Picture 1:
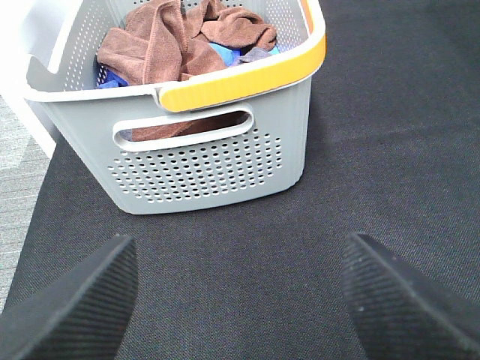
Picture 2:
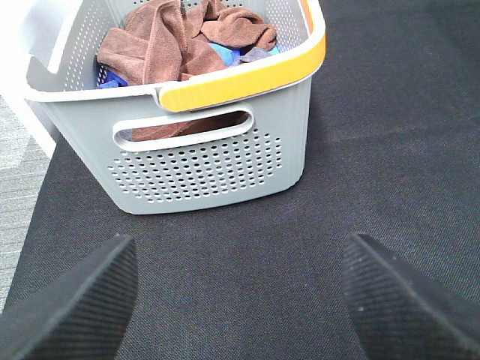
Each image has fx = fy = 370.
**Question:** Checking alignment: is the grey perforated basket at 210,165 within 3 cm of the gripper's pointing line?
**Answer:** No.

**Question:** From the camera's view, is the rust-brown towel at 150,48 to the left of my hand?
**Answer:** Yes.

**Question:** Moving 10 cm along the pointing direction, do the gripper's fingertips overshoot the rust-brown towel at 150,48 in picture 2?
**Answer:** No.

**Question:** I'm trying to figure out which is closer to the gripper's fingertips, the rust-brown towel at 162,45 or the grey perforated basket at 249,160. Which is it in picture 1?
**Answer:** grey perforated basket

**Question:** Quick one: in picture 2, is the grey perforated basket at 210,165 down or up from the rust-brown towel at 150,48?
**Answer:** down

